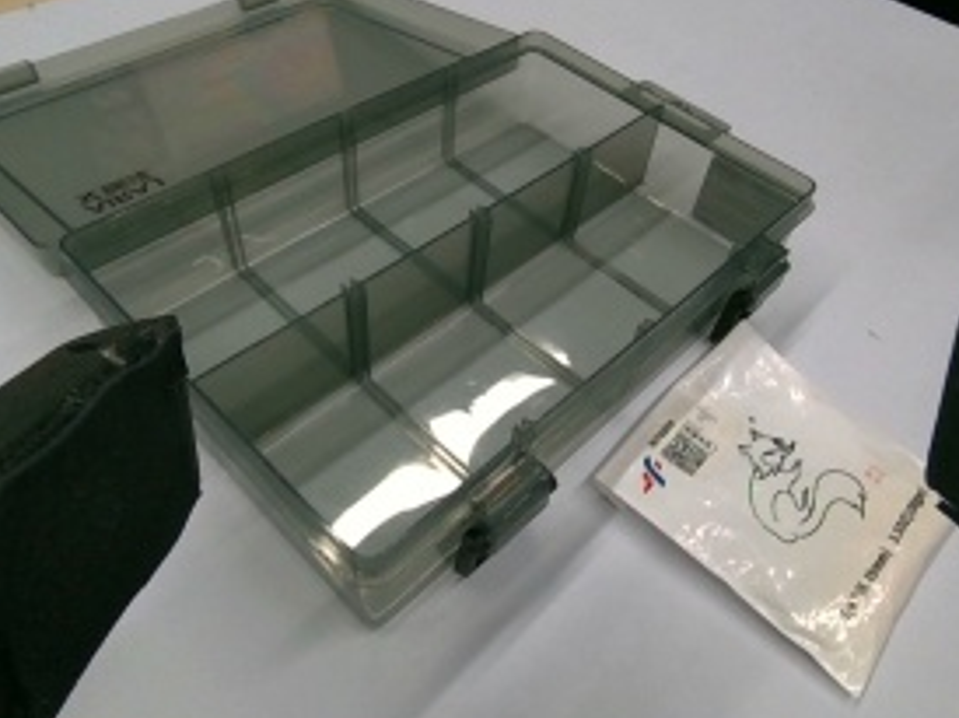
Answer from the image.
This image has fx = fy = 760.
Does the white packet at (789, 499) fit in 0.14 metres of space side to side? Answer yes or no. Yes.
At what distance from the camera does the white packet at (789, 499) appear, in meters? The depth is 0.214 metres.
